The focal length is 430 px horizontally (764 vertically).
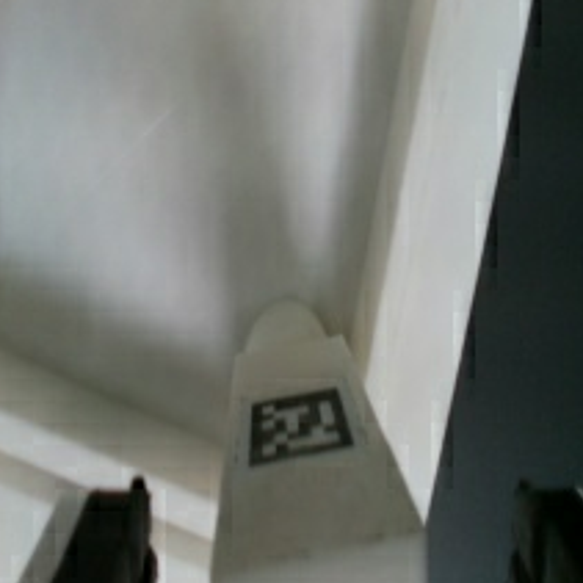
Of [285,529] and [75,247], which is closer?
[285,529]

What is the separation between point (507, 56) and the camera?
4.82 inches

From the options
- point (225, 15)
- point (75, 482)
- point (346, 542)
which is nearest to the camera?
point (346, 542)

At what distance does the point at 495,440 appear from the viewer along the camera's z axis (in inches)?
6.40

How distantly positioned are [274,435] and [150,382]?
0.07 metres

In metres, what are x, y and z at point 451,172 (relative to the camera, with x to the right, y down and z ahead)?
(0.046, -0.019, 0.124)

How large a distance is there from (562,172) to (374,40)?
74mm

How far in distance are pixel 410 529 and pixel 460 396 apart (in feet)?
0.34

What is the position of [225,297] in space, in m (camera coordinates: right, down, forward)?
(-0.022, 0.001, 0.146)

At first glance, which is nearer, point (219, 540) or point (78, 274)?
point (219, 540)

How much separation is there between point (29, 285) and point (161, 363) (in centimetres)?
4.2

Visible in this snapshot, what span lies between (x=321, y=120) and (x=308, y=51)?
0.043 ft

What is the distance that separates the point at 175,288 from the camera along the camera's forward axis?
14.4 cm

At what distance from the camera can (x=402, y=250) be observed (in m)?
0.12

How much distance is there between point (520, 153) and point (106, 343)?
0.14m

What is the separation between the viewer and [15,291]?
13.8 cm

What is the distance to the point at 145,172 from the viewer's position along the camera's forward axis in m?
0.14

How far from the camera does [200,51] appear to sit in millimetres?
138

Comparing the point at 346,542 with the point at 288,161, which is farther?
the point at 288,161

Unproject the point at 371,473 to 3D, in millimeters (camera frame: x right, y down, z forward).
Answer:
(14, 18, 75)

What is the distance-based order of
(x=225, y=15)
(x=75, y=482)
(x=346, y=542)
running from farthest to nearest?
(x=225, y=15) > (x=75, y=482) > (x=346, y=542)

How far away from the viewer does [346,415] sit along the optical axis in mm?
90

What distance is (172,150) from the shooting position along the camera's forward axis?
14.0 centimetres
